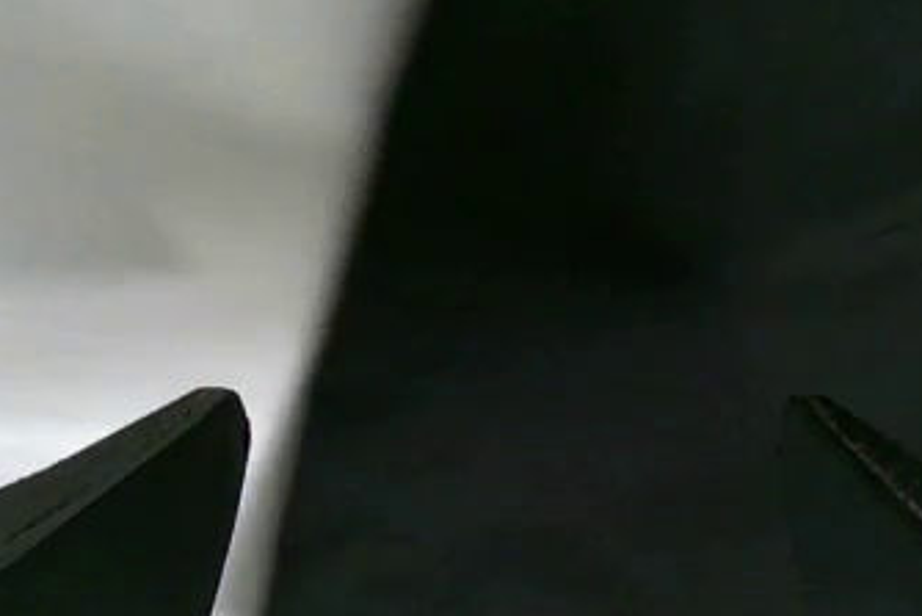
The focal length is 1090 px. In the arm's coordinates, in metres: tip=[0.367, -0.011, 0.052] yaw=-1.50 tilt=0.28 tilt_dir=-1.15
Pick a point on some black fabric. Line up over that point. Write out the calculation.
Black fabric: at (843, 175)
Where the gripper would land: (454, 241)
Gap right in the image: about 0.066 m
Gap up in the image: about 0.002 m
Image right, in the arm's axes = (cos(yaw), sin(yaw)) = (cos(-1.50), sin(-1.50)) = (0.071, -0.997)
Image up, in the arm's axes = (-sin(yaw), cos(yaw)) = (0.997, 0.071)
Move = gap right * image right + gap up * image up = 0.066 * (0.071, -0.997) + 0.002 * (0.997, 0.071) = (0.007, -0.066) m
Goal = tip + move = (0.367, -0.011) + (0.007, -0.066) = (0.374, -0.077) m
Length of the move = sqrt(0.007^2 + (-0.066)^2) = 0.066 m
Lined up before the move (within 0.02 m)? 0.066 >= 0.02, so no
